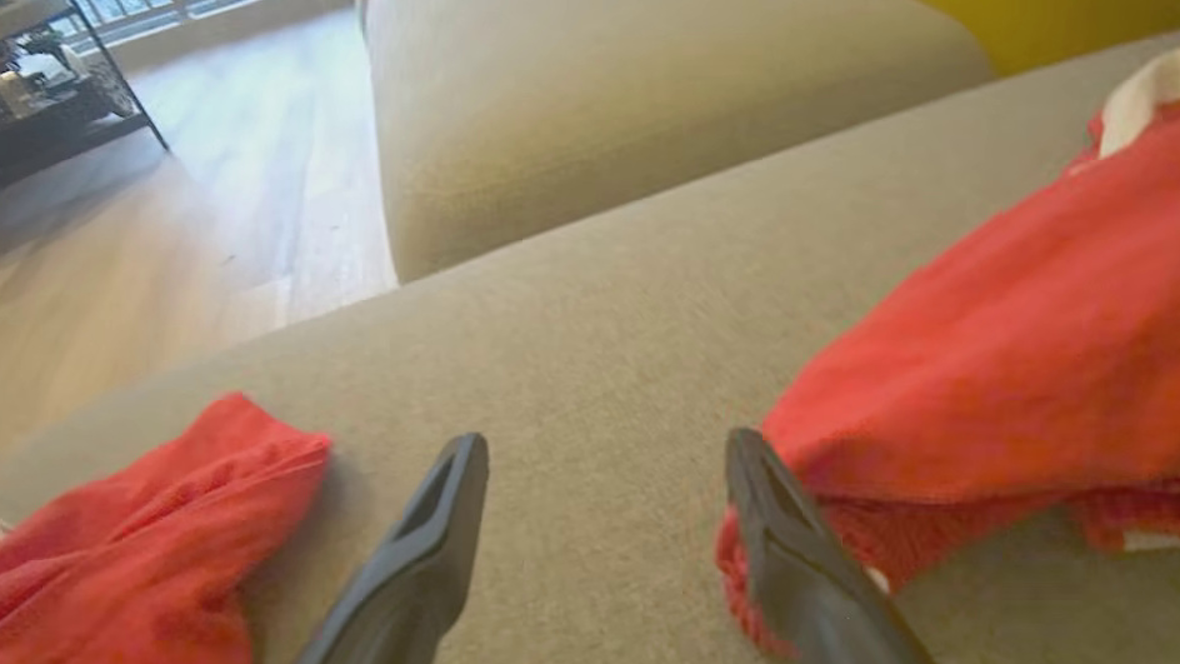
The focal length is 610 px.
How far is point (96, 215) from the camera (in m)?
1.553
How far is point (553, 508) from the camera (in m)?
0.190
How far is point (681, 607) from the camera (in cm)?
16.0
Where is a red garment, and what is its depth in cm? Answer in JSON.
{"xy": [1133, 362], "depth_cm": 11.3}
